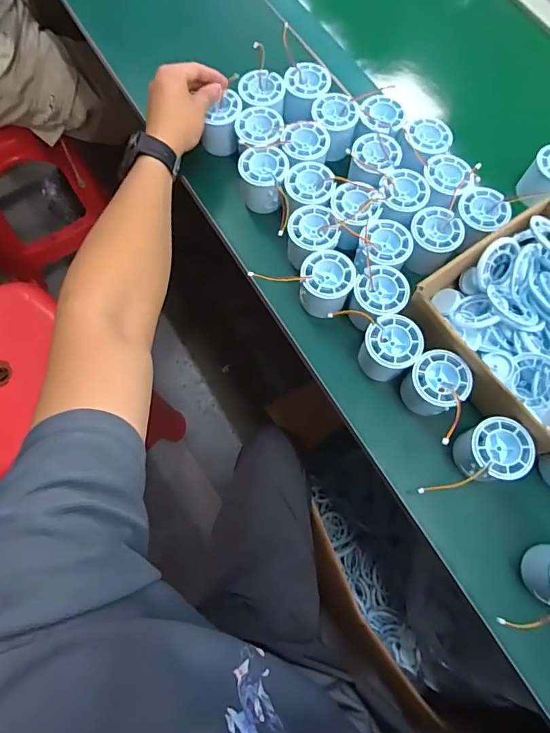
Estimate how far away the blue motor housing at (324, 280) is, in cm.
49.2
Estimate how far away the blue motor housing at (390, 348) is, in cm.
46.4
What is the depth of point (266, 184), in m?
0.50
